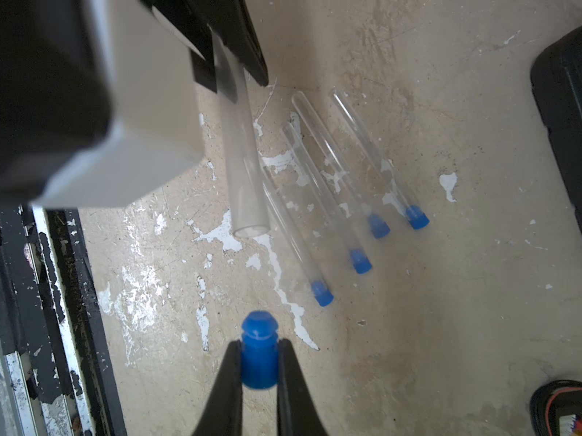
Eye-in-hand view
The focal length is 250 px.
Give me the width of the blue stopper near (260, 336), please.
0.5 inches
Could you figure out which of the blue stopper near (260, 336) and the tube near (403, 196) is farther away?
the tube
